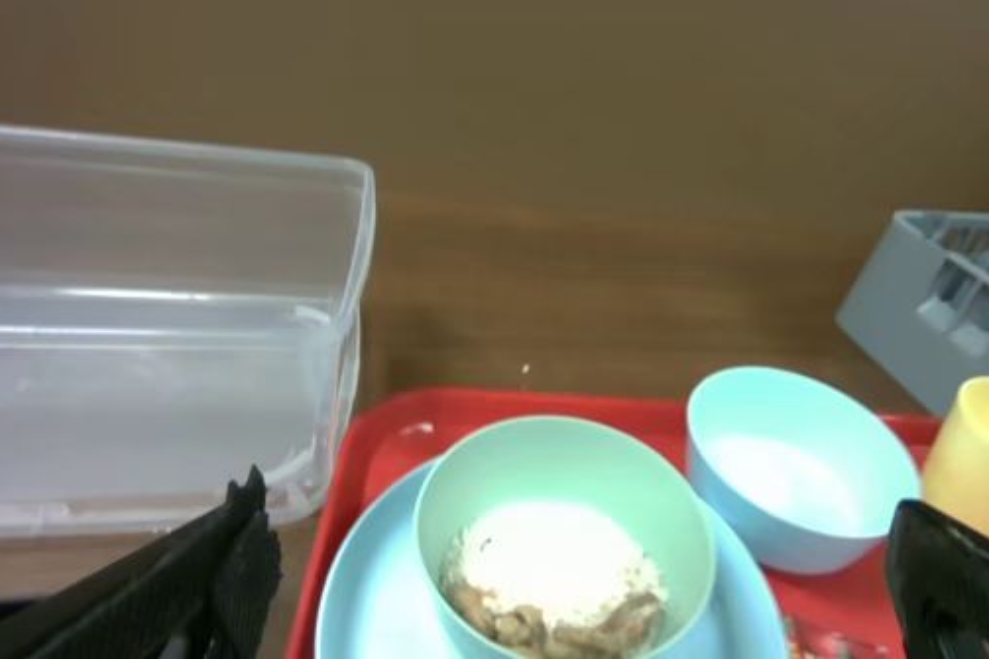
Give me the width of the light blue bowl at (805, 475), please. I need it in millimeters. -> 116 mm
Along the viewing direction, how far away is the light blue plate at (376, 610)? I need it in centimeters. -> The camera is 25.8 cm from the light blue plate at (376, 610).
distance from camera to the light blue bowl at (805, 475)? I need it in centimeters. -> About 36.9 cm from the camera.
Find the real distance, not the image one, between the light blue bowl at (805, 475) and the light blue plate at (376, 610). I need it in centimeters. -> roughly 24.2 cm
